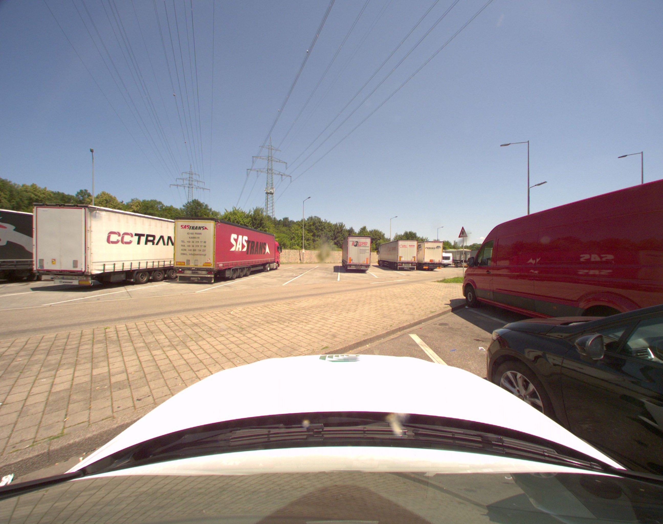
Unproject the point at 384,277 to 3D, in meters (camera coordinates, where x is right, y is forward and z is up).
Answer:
(4.13, 21.29, -1.49)

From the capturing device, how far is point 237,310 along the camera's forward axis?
6738 mm

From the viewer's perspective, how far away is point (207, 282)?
52.3 feet

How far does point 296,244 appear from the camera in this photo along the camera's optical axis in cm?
5173

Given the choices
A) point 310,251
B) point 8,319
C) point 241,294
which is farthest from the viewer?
point 310,251

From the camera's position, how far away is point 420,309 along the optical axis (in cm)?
727

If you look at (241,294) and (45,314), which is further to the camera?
(241,294)

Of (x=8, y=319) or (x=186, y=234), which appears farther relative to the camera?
(x=186, y=234)

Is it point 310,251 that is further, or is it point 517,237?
point 310,251

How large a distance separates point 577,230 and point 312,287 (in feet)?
36.8

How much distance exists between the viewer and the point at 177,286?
46.4 feet

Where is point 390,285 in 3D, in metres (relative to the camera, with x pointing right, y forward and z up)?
(3.13, 14.24, -1.43)

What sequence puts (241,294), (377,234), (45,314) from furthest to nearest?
1. (377,234)
2. (241,294)
3. (45,314)

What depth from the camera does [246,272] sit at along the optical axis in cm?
2029

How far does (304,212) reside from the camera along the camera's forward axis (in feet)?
158

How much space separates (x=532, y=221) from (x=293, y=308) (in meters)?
6.19

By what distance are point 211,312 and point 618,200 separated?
27.1 feet

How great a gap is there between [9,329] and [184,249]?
10.0 metres

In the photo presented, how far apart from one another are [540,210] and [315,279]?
15.7 m

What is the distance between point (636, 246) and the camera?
329 centimetres

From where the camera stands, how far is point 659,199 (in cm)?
309

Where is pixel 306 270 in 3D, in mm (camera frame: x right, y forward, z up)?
(-3541, 29083, -1168)

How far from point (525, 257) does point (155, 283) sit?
708 inches
